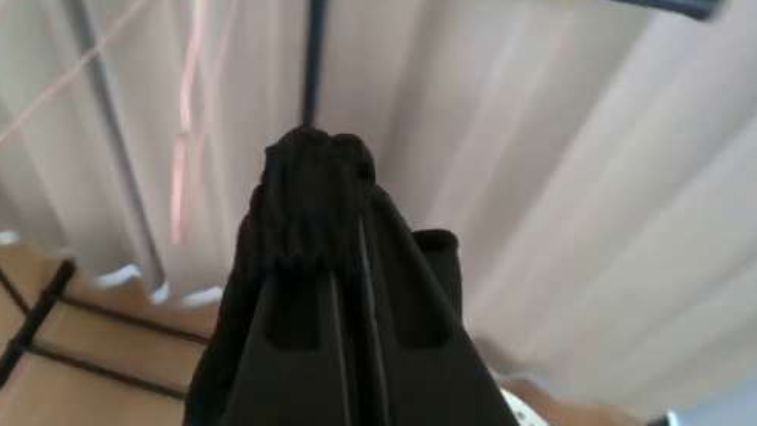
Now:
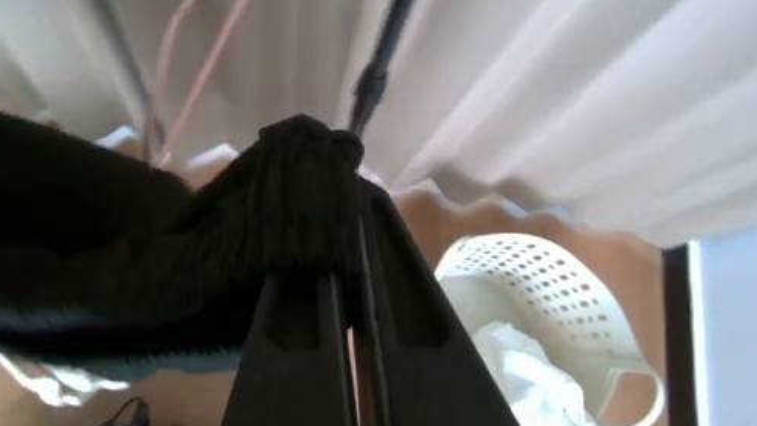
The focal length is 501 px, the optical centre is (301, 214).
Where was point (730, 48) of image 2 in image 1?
[613, 209]
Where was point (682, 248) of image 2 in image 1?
[664, 421]
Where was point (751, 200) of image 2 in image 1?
[707, 365]
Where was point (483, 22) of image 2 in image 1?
[415, 182]
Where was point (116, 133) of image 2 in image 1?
[122, 270]
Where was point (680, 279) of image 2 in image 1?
out of view
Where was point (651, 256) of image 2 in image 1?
out of view
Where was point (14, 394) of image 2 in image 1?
out of view
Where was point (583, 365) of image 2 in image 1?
out of view
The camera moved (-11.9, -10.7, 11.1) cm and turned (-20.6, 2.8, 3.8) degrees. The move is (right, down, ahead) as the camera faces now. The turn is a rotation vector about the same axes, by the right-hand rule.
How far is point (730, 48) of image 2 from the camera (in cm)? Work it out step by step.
Match in image 1: (613, 209)
Lens distortion: small
Without the rotation = (613, 209) rotated by (20.6, -2.8, -3.8) degrees = (595, 1)
Parallax in x = 595 - 730 = -135 px
Pixels from centre = 595 - 301 = 294 px
Depth = (focal length × move right - pixels from centre × move ahead) / parallax = (501 × (-11.9) - 294 × 11.1) / (-135) = (-5961.9 - 3263.4) / (-135) = -9225.3 / (-135) = 68.3 cm
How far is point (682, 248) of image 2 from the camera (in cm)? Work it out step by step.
Match in image 1: (664, 421)
Lens distortion: small
Without the rotation = (664, 421) rotated by (20.6, -2.8, -3.8) degrees = (611, 206)
Parallax in x = 611 - 682 = -71 px
Pixels from centre = 611 - 301 = 310 px
Depth = (focal length × move right - pixels from centre × move ahead) / parallax = (501 × (-11.9) - 310 × 11.1) / (-71) = (-5961.9 - 3441) / (-71) = -9402.9 / (-71) = 132.4 cm
